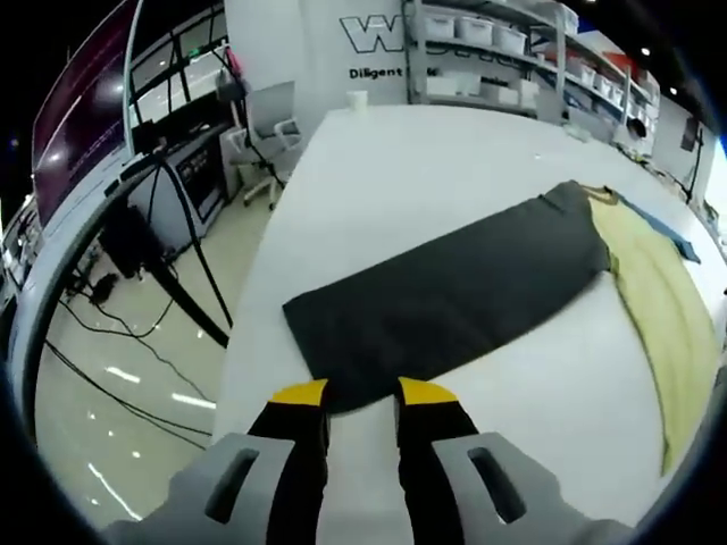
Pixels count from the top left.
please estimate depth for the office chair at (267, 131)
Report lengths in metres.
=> 1.686 metres
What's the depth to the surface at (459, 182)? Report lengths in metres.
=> 0.296 metres
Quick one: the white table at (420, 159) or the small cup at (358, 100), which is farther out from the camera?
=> The small cup
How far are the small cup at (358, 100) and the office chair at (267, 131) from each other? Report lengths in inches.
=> 58.3 inches
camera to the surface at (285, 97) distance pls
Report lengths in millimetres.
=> 1468 millimetres
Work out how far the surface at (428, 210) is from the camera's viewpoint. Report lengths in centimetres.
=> 25.2 centimetres
